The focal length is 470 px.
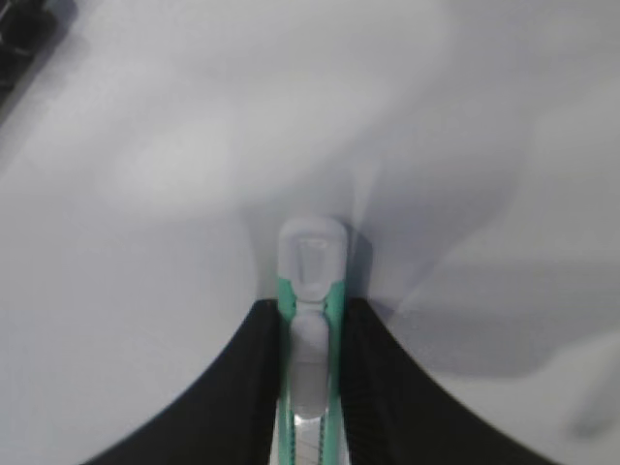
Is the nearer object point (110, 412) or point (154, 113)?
point (154, 113)

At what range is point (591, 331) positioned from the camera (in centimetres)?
11.9

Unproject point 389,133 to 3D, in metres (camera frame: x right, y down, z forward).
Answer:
(0.017, -0.018, 0.106)

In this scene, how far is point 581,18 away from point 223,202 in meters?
0.086

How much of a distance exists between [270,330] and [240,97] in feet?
0.166

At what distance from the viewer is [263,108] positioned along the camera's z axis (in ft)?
0.344

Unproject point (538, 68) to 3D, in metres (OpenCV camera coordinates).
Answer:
(0.048, -0.031, 0.101)

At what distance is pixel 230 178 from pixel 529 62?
6.9 cm

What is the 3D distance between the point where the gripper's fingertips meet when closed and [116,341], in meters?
0.049

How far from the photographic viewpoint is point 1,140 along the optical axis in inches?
4.26

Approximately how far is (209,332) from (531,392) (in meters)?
0.084

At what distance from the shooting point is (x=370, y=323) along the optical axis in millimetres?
102

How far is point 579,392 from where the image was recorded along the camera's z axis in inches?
4.87

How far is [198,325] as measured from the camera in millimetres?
120

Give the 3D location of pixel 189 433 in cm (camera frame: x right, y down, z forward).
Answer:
(-1.7, 3.0, 6.6)

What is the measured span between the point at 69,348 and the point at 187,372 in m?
0.031

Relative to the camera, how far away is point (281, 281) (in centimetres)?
10.6

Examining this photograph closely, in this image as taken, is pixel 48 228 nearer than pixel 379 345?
No

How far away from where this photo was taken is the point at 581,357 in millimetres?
121

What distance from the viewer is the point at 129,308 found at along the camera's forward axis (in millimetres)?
119

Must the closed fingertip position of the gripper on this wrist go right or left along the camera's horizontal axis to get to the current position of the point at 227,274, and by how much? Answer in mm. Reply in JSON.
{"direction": "left", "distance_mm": 20}

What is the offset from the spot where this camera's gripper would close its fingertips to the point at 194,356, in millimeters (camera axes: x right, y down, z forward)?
(-29, 11, 2)

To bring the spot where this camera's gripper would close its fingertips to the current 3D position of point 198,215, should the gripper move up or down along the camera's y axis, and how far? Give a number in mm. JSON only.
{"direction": "up", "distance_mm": 25}

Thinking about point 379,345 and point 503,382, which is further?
point 503,382

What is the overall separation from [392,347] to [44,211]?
85 mm
